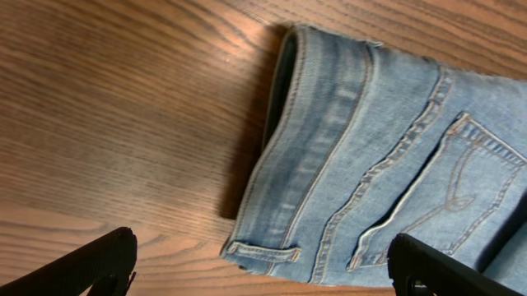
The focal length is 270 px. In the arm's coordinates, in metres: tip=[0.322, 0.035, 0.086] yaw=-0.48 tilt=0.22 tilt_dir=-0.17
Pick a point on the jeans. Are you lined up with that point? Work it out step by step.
Jeans: at (392, 159)
Going straight down, the gripper lands at: (233, 144)
Offset right in the image ≈ 0.092 m
Offset up in the image ≈ 0.001 m
Image right, in the arm's axes = (cos(yaw), sin(yaw)) = (cos(-0.48), sin(-0.48)) = (0.887, -0.462)
Image up, in the arm's axes = (-sin(yaw), cos(yaw)) = (0.462, 0.887)
Move = offset right × image right + offset up × image up = 0.092 × (0.887, -0.462) + 0.001 × (0.462, 0.887) = (0.082, -0.042) m
Target = tip + move = (0.322, 0.035) + (0.082, -0.042) = (0.404, -0.007) m
Distance to move = √(0.082² + (-0.042)²) = 0.092 m
Lined up (within 0.02 m)? 0.092 ≥ 0.02, so no
